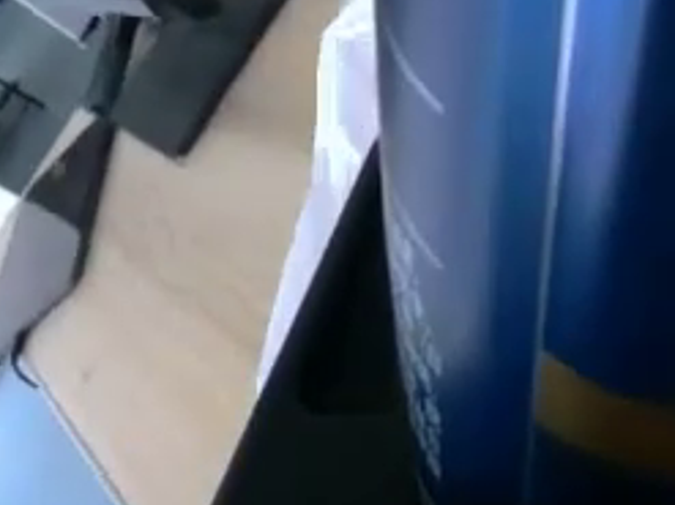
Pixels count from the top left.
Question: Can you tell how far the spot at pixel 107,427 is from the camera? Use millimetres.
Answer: approx. 593 mm

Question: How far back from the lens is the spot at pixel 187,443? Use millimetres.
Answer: approx. 510 mm

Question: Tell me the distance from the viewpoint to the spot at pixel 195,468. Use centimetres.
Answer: approx. 49.0 cm

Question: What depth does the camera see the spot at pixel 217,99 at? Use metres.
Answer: approx. 0.707 m

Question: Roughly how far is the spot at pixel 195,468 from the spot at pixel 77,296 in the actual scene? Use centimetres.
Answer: approx. 29.0 cm

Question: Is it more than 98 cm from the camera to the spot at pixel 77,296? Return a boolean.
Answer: false

